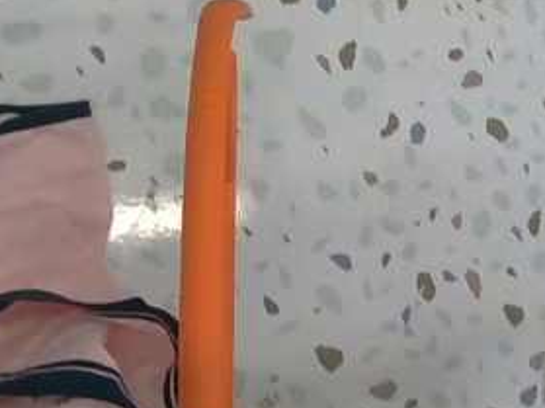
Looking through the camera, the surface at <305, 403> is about 43 centimetres away.
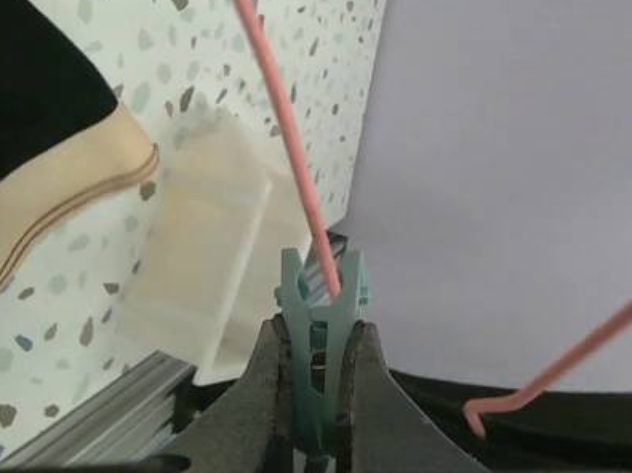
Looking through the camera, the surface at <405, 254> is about 87 centimetres away.
